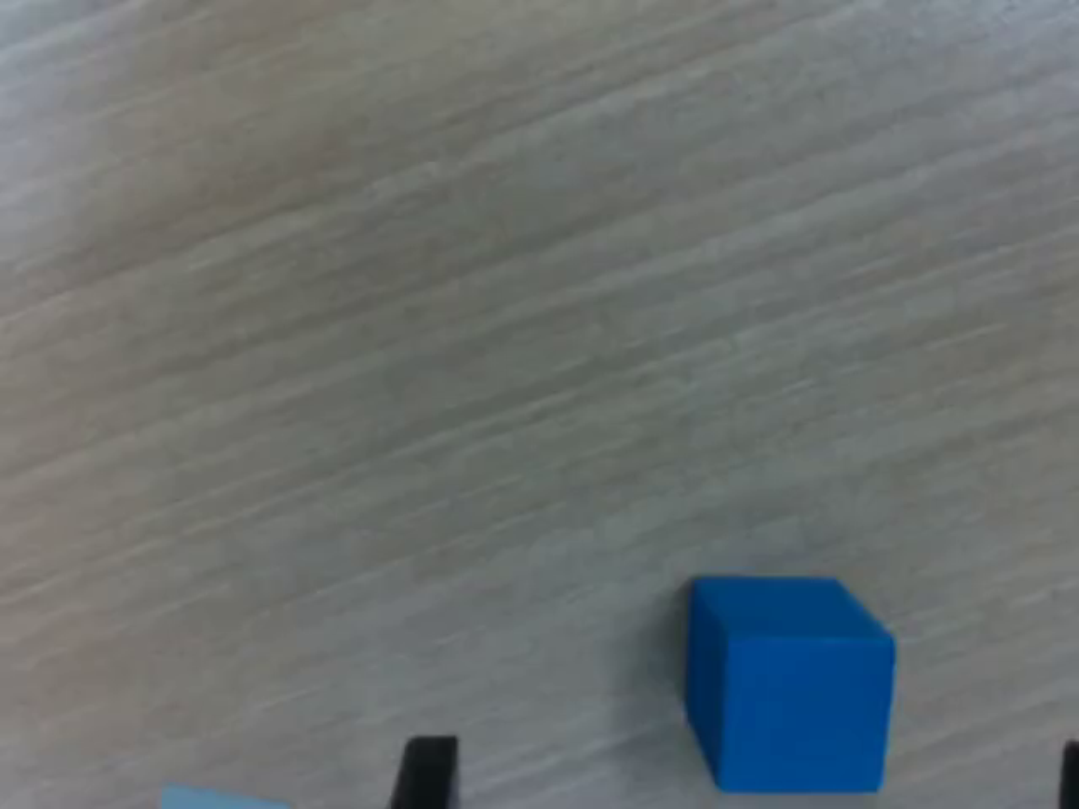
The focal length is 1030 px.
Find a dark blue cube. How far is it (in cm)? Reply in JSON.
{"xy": [793, 664], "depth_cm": 15.3}
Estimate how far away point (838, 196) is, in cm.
16.5
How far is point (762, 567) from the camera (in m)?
0.18
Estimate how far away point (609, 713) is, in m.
0.18
